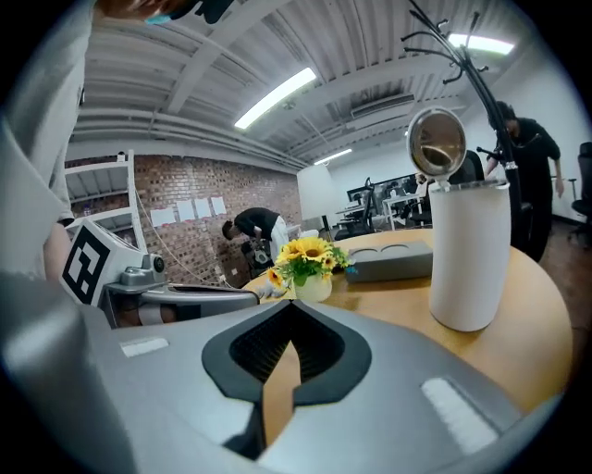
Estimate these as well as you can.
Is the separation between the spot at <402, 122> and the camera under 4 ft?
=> No
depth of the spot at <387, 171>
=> About 12.8 ft from the camera.
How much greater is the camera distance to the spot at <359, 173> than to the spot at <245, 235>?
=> The gap is 6.1 ft.
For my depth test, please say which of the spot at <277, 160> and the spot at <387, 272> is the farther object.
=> The spot at <277, 160> is the farther one.
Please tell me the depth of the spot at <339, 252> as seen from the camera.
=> I'd estimate 1.1 ft.
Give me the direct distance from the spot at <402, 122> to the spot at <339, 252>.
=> I get 17.0 ft.
